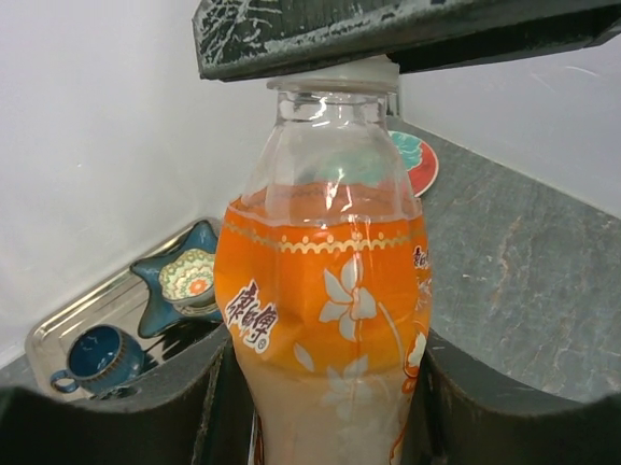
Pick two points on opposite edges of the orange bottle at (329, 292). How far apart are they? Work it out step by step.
True size: about 4.9 cm
Edges: (218, 304), (430, 282)
Apparent size = sqrt((430 - 218)^2 + (304 - 282)^2) = 213 px
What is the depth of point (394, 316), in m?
0.086
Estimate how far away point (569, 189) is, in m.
0.667
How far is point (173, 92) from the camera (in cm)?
61.2
